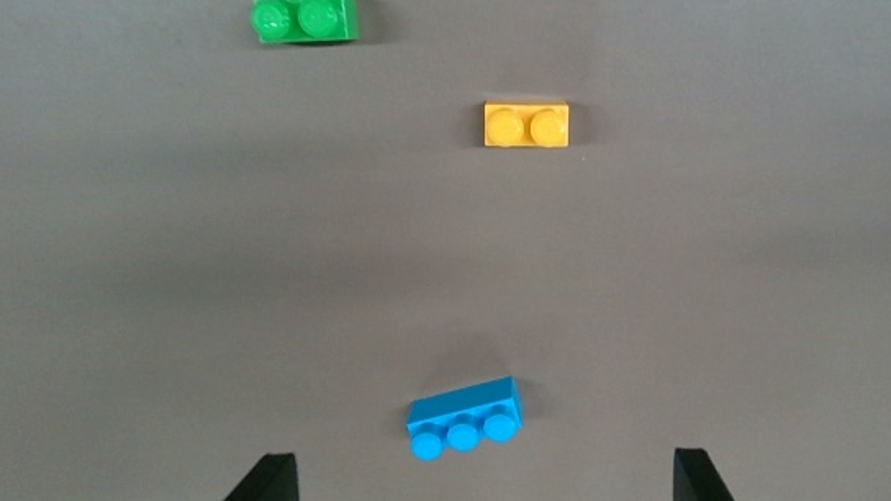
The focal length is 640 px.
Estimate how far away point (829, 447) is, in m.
0.611
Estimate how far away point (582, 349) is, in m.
0.569
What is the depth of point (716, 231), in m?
0.540
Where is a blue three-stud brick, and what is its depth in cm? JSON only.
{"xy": [462, 416], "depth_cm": 54.0}
